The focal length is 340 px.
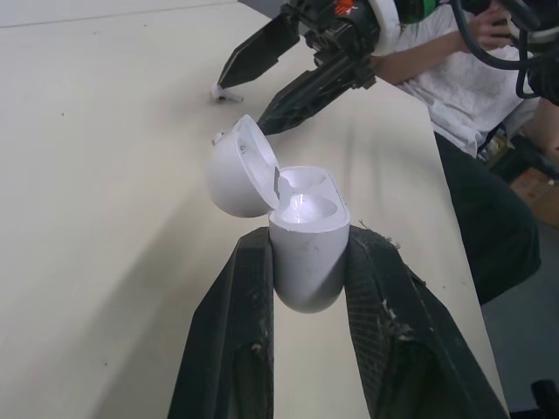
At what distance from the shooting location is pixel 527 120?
0.891m

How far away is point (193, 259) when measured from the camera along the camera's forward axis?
174 millimetres

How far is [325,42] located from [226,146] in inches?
6.77

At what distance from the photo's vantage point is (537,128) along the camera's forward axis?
0.873 m

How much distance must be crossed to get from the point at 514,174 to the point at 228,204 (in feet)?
3.327

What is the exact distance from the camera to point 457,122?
0.957 metres

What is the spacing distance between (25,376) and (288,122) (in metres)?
0.176

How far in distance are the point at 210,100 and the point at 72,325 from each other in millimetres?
216

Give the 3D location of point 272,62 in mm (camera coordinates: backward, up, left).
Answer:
(-264, 114, 5)

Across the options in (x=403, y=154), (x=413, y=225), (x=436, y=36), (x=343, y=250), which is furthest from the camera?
(x=436, y=36)

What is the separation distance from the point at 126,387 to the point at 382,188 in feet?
0.846

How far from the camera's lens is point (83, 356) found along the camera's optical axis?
0.123 m

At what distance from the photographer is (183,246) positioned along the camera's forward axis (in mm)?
177

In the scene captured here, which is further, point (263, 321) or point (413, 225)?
point (413, 225)

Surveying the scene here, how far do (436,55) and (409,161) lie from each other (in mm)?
690

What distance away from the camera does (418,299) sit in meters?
0.064

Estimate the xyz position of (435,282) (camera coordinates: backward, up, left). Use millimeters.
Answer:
(-251, -53, -114)

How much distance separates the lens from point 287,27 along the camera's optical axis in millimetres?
249

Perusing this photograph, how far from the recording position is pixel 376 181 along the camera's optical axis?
0.322 metres

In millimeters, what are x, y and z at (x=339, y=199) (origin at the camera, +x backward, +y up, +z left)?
(-89, 3, -15)

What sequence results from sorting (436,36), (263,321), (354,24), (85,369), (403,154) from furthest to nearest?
(436,36)
(403,154)
(354,24)
(85,369)
(263,321)

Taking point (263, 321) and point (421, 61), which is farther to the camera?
point (421, 61)

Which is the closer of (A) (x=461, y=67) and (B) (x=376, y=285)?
(B) (x=376, y=285)
